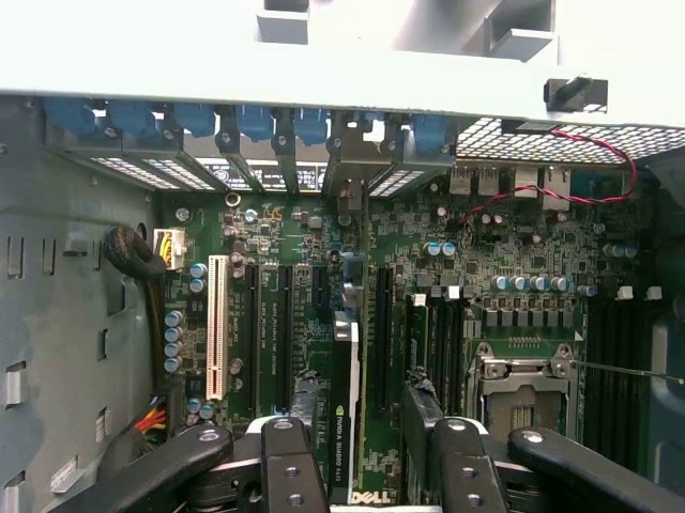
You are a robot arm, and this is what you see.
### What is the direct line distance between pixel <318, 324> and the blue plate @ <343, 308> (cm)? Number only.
Can't see any blue plate

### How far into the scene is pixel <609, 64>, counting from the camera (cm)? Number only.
29.7

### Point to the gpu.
<345, 406>

